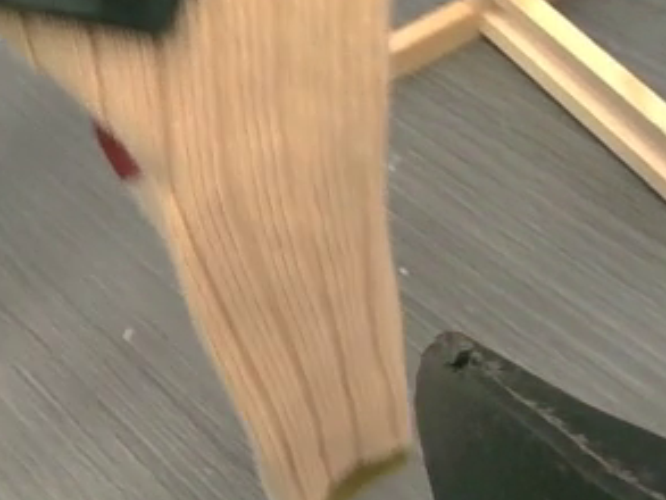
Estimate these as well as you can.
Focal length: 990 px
Q: please estimate depth for the point at 651,14
(in inches) Just the number.
A: 23.0
Q: What's the length of the vector from the point at 32,1 to the point at 223,405 in inches? Just the number.
A: 13.2
Q: How far would I have to move to get from the point at 380,371 to the point at 294,232 in a straight line in inches? Just the number.
A: 1.5
Q: The point at 271,119 or the point at 380,371: which one is nearer the camera?
A: point at 271,119
Q: I need the depth offset of the point at 480,194 relative to the point at 32,1, please. (in inches) Just the number.
A: 14.9
Q: Of the point at 223,405 and the point at 294,232, which is a longer way from the camera?
A: point at 223,405
